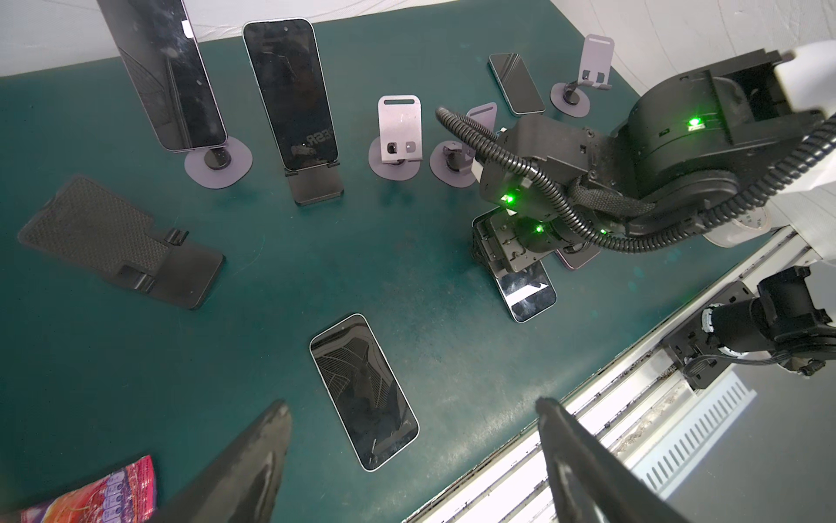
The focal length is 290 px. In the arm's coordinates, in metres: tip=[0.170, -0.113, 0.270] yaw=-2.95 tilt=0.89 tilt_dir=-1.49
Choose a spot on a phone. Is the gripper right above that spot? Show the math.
Phone: pixel (372, 407)
Spot straight below the gripper: (377, 398)
Offset right in the picture ≈ -0.005 m
Offset up in the picture ≈ -0.008 m
Picture right, in the arm's axes = (cos(yaw), sin(yaw)) = (cos(-2.95), sin(-2.95)) = (-0.982, -0.190)
Picture up, in the arm's axes = (-sin(yaw), cos(yaw)) = (0.190, -0.982)
Move = offset right × picture right + offset up × picture up = -0.005 × (-0.982, -0.190) + (-0.008) × (0.190, -0.982) = (0.003, 0.009) m
Target = tip + move = (0.170, -0.113) + (0.003, 0.009) = (0.173, -0.104) m
Distance to move = √(0.003² + 0.009²) = 0.009 m
Lined up (within 0.02 m)? 0.009 < 0.02, so yes
